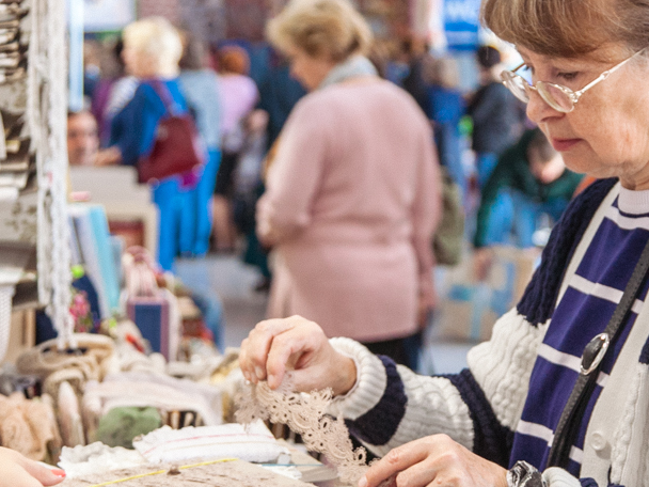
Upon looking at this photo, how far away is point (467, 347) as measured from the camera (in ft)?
26.2

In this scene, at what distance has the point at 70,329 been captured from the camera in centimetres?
288

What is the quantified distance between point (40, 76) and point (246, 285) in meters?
7.74

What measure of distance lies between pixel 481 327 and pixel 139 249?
324 centimetres

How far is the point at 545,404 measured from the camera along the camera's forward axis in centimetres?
162

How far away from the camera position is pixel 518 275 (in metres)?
6.96

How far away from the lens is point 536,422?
1.64 metres

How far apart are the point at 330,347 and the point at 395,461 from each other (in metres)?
0.36

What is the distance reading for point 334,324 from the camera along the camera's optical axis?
183 inches

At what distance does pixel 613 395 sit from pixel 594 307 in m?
0.16

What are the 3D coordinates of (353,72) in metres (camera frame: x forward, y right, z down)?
(4.60, 0.10, -0.59)

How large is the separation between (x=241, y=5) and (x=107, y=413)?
9300 millimetres

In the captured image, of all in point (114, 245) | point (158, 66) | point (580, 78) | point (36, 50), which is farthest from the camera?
point (158, 66)

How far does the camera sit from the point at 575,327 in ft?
5.28

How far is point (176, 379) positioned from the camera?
2.68 m

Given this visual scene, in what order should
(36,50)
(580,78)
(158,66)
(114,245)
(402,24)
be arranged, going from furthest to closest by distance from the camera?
(402,24) → (158,66) → (114,245) → (36,50) → (580,78)

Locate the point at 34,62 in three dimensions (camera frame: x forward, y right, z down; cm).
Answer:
(258, -54, -34)

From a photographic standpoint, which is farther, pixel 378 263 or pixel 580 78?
pixel 378 263

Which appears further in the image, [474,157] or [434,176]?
[474,157]

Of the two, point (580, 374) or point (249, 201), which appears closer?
point (580, 374)

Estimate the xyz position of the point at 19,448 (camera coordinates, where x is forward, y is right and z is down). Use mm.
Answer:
(2325, -518, 350)

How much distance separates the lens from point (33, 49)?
101 inches

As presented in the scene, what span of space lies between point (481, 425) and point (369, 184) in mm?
2753
